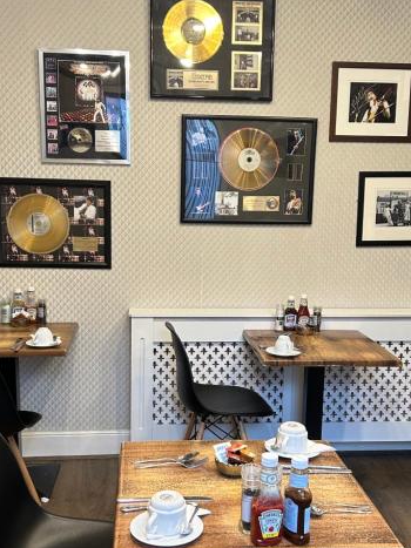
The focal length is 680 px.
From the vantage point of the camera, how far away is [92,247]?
381 centimetres

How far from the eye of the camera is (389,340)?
152 inches

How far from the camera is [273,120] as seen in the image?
3815mm

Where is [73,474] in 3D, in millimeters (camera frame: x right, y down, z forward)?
(-724, 1101, 3661)

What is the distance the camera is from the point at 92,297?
3.85 m

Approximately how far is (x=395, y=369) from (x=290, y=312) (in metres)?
0.74

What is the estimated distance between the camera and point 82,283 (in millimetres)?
3837

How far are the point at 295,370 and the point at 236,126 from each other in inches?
56.1

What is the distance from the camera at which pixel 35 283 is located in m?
3.81

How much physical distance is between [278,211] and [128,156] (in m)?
0.90

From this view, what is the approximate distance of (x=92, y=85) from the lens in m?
3.70

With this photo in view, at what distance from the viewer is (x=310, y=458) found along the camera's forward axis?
2012 millimetres

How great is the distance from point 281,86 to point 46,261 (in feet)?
5.38

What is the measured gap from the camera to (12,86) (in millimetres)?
3674

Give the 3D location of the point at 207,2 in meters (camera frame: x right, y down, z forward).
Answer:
(0.01, -1.46, 3.71)

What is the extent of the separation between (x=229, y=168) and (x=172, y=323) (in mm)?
928

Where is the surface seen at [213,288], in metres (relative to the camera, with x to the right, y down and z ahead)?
(0.04, 0.08, 3.92)

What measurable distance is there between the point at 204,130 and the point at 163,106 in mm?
262
